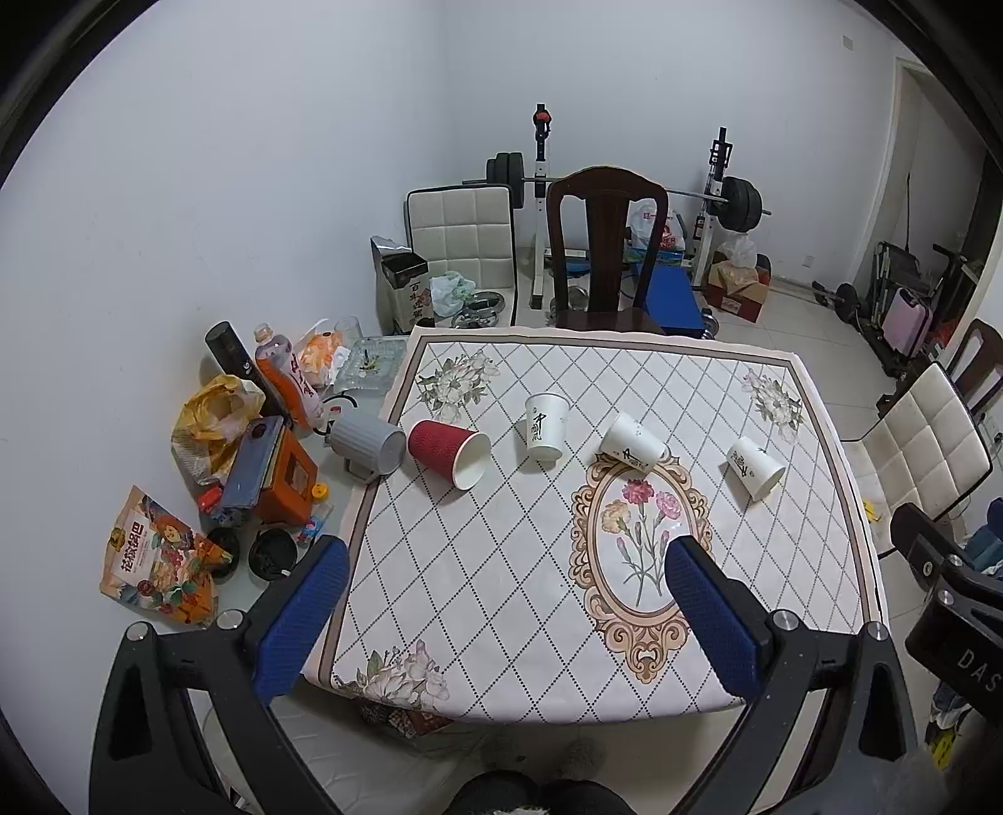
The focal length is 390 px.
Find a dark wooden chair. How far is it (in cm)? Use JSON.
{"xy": [605, 251], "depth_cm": 119.7}
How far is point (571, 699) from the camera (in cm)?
37.2
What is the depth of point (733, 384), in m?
0.670
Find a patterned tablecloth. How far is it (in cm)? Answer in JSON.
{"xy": [502, 565], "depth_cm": 49.3}
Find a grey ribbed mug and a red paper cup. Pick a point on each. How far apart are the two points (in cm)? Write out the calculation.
Grey ribbed mug: at (368, 444), depth: about 54.2 cm
Red paper cup: at (449, 453), depth: about 51.9 cm
Offset in the image plane: about 12.5 cm
Depth offset = 54.2 - 51.9 = 2.3 cm
Straight-line distance = sqrt(offset in the image plane^2 + depth offset^2) = sqrt(12.5^2 + 2.3^2) = 12.7 cm
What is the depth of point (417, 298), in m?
1.161
